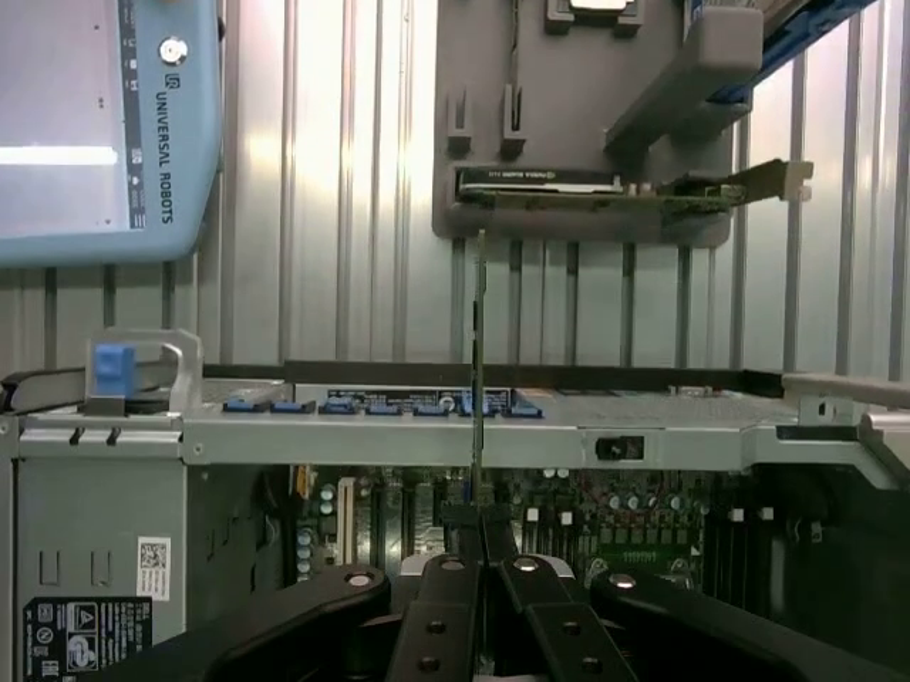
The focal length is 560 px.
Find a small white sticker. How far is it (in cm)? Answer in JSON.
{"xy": [152, 561], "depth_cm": 22.2}
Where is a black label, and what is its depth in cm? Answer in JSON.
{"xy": [74, 635], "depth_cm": 22.1}
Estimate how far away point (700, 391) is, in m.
0.364
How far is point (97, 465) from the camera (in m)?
0.219
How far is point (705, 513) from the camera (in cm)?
37.2
